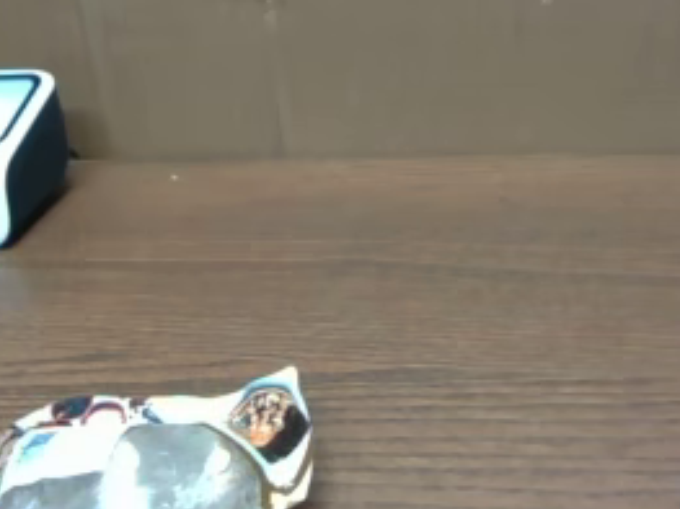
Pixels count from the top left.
Give the depth of the point at (417, 58) relative to the camera.
Roughly 596 mm.
Give the depth of the point at (660, 468) relative to the camera.
Roughly 347 mm.
Give the depth of the point at (27, 264) relative to the camera.
Roughly 529 mm.
Give the depth of the point at (76, 344) relative to the camera.
Roughly 450 mm.
Give the depth of the point at (438, 368) relative to the camera.
Roughly 412 mm.
Give the depth of the point at (500, 184) relative to the camera.
Roughly 578 mm.
Depth of the point at (267, 425) from the viewer?
Roughly 331 mm.
Measure the point at (417, 58) to the point at (660, 468), straight line.
Roughly 343 mm.
